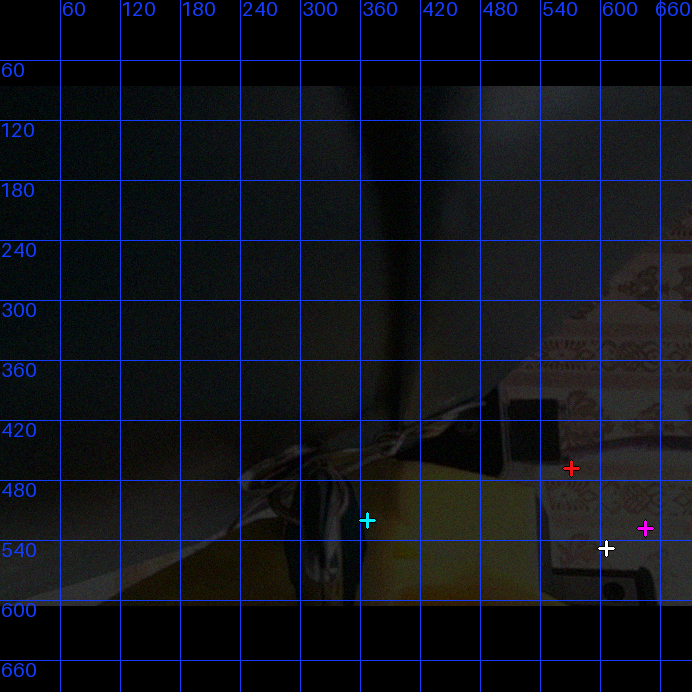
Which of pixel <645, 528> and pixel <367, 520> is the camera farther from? I think pixel <645, 528>.
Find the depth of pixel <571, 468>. Maybe 0.631 m.
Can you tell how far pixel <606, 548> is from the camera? It's roughly 0.620 m from the lens.
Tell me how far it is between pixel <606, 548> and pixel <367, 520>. I'd say 0.585 m.
